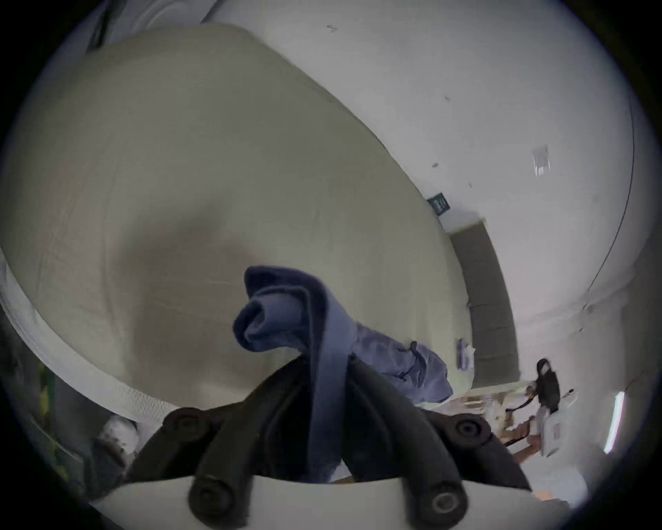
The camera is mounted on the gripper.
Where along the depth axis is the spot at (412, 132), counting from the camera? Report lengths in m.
~0.844 m.
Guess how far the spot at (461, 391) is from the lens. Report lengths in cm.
~65.0 cm.
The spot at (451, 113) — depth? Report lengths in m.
~0.689 m.
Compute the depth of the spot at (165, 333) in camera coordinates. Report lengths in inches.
~5.4 in.
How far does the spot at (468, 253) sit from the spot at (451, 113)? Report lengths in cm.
~89.9 cm.
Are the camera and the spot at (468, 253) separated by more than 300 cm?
Nope.
